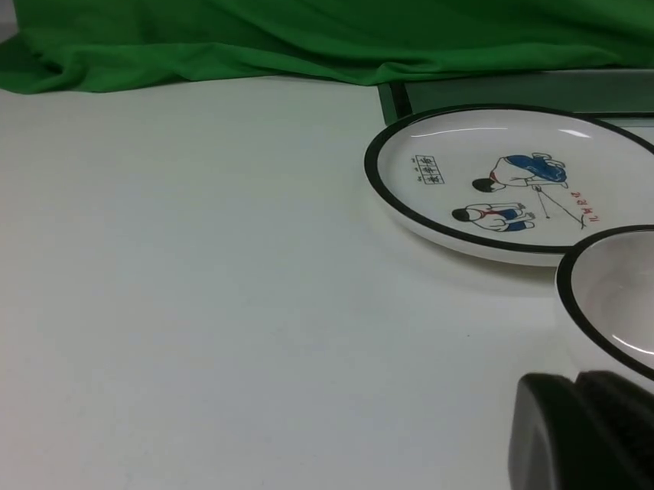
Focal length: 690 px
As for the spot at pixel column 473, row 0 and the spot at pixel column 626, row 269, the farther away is the spot at pixel column 473, row 0.
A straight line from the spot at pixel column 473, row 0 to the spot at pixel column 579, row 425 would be 57 cm long.
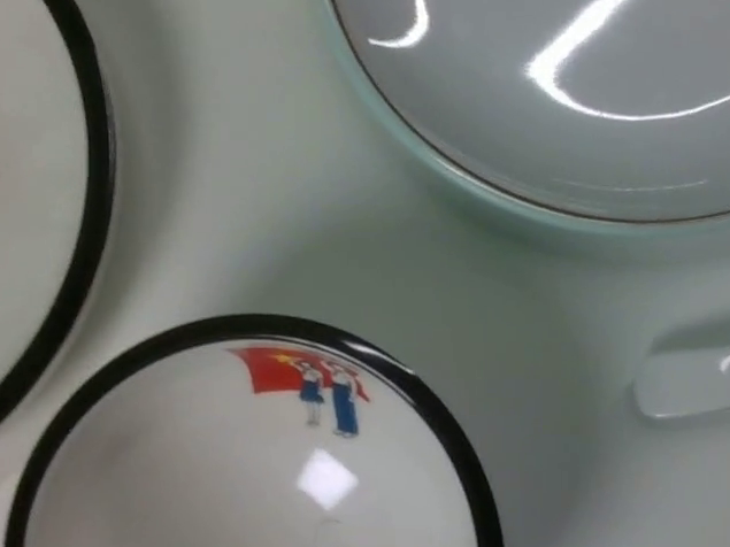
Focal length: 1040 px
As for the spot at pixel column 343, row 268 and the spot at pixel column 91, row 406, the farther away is the spot at pixel column 343, row 268.
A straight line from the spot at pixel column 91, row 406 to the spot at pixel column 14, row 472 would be 7 cm long.
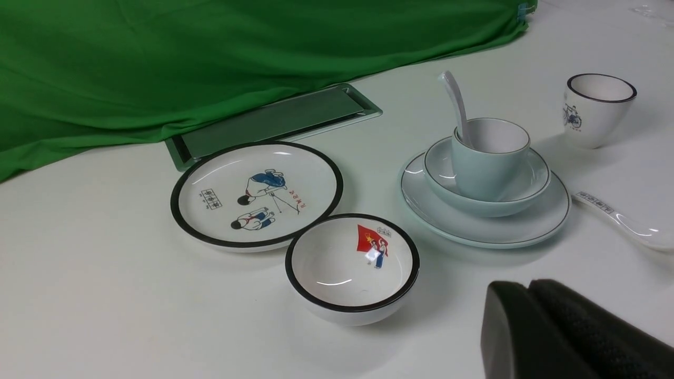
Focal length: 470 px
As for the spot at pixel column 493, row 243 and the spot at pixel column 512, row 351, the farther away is the spot at pixel column 493, row 243.
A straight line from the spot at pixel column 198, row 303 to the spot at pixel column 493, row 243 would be 29 cm long.
